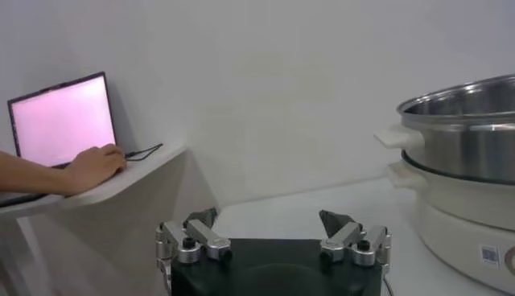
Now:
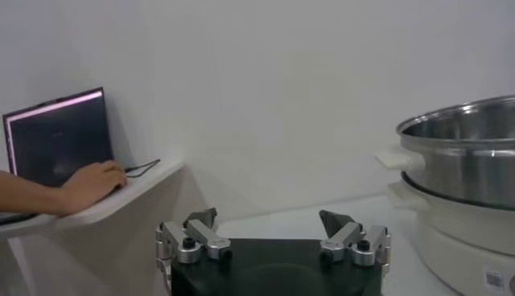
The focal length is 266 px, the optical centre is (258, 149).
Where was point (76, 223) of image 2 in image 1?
[80, 203]
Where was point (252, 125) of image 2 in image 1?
[253, 109]
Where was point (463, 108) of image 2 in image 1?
[466, 88]
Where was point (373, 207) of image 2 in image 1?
[374, 190]
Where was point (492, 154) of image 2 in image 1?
[493, 129]
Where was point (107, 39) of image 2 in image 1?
[107, 21]
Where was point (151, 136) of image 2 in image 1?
[153, 120]
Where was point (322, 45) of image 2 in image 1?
[324, 25]
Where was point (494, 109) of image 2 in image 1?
[497, 89]
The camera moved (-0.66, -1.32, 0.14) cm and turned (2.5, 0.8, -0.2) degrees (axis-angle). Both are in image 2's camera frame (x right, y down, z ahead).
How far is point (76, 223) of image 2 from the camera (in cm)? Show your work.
Same point in image 1: (80, 203)
Lens distortion: small
Corrected for the turn = (80, 203) rotated by (-2.5, -0.8, 0.2) degrees = (73, 215)
Disparity in y = 215 - 223 = -8 px, too small to triangulate
Depth by eye ≈ 42.9 cm
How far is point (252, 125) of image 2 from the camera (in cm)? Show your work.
Same point in image 1: (253, 109)
Lens distortion: small
Corrected for the turn = (253, 109) rotated by (-2.5, -0.8, 0.2) degrees = (249, 121)
Disparity in y = 121 - 125 = -4 px, too small to triangulate
Depth by eye ≈ 70.2 cm
